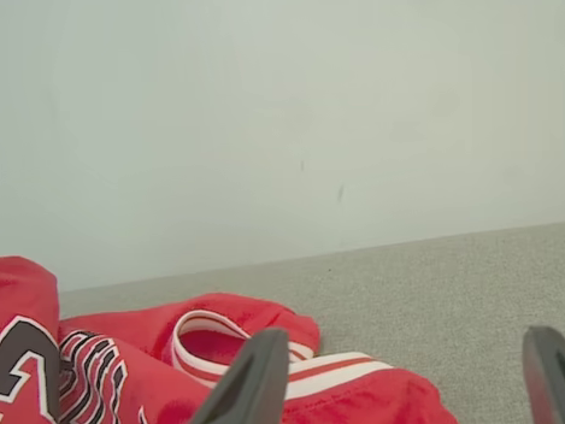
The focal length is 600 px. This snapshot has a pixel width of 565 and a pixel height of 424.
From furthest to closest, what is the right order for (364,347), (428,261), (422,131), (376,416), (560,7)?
1. (422,131)
2. (560,7)
3. (428,261)
4. (364,347)
5. (376,416)

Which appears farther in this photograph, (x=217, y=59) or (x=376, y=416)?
(x=217, y=59)

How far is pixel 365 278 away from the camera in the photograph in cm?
40.5

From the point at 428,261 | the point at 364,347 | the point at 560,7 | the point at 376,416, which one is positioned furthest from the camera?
the point at 560,7

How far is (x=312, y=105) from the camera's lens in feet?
1.97

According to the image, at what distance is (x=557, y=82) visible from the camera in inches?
21.12

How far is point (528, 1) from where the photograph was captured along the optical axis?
52.1 cm

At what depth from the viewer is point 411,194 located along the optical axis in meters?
0.61

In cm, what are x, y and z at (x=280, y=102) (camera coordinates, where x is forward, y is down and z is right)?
(60.5, -10.4, 0.0)

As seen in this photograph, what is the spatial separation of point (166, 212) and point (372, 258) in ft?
0.97

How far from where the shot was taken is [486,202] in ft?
1.94

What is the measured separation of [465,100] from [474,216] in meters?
0.12

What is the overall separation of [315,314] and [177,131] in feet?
1.08

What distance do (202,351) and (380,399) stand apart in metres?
0.10

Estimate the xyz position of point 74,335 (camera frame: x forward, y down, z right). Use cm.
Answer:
(32.9, 6.4, -10.5)

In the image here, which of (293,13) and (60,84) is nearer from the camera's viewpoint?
(293,13)

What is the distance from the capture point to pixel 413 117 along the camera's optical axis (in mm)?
580

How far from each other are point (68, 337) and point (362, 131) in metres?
0.36

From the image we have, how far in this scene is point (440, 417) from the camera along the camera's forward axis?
0.23 metres

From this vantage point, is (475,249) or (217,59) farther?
(217,59)

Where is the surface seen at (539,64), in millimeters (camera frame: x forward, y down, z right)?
(536, -141, 238)

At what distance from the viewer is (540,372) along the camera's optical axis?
88mm

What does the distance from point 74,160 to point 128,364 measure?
434mm
